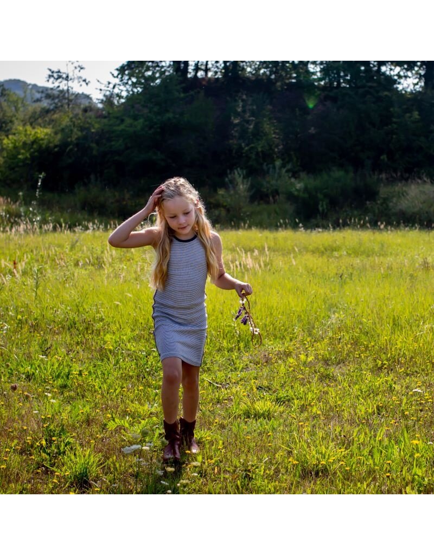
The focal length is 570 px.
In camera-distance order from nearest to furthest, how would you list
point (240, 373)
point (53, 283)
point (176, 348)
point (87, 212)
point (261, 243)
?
point (176, 348), point (240, 373), point (53, 283), point (261, 243), point (87, 212)

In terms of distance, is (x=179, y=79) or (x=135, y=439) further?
(x=179, y=79)

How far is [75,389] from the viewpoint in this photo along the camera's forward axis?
16.8 feet

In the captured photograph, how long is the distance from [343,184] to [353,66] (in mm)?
7622

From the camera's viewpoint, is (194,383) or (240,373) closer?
(194,383)

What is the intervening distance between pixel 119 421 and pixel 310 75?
2903cm

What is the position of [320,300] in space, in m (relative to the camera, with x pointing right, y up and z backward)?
(1.34, -0.30, -7.41)

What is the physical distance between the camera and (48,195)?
2808 centimetres

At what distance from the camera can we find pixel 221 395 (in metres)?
5.03

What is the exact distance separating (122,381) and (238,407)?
3.85 feet

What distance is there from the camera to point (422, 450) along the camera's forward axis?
13.0 ft

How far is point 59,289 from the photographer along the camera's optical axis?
7.82 meters

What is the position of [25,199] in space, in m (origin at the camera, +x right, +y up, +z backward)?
(-9.18, 3.74, -27.34)

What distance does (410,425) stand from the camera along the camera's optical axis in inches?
173

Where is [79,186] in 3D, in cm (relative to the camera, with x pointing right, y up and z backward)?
(-697, 464, -2889)

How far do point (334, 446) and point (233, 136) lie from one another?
1061 inches

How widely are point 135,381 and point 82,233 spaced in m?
9.28

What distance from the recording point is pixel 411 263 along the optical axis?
32.8 ft

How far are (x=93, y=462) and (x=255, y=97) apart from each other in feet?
91.6

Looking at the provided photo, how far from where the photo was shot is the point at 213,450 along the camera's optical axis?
4.04 meters

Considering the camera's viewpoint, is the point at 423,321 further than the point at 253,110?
No

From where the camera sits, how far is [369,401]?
4.78 meters

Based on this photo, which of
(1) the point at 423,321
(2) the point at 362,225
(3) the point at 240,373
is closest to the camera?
(3) the point at 240,373
